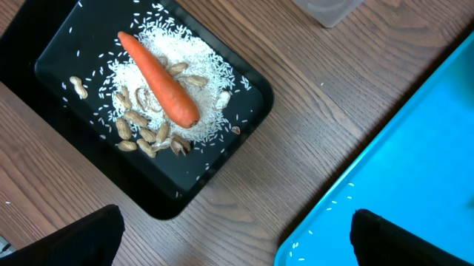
<question>For the black tray near x=40, y=61 to come early in a sideways sweep across the picture, which side should the sweep start on, left or right?</question>
<answer>left</answer>
<question>Scanning the gripper right-to-left across the camera view, does it line up with the carrot before or after crossing where it is now?</question>
<answer>after</answer>
<question>If the black tray near x=40, y=61 were pushed a little toward the left edge of the frame, would it get farther from the centre?</question>
<answer>yes</answer>
